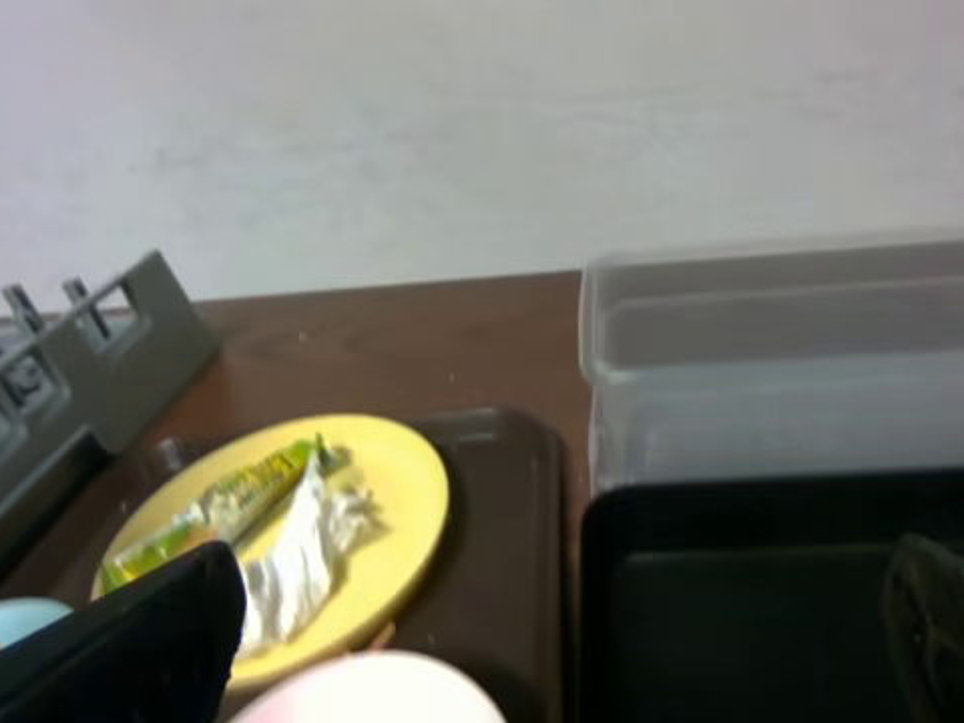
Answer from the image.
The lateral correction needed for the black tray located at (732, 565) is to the right.
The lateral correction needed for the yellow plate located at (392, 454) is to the left.
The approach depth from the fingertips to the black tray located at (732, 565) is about 6.9 inches.
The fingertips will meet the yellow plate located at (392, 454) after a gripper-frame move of 3.9 inches left, 5.8 inches down and 10.4 inches forward.
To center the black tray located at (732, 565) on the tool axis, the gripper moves 3.5 inches right and 6.0 inches down.
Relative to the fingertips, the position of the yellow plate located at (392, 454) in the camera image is higher.
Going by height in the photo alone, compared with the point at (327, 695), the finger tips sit higher.
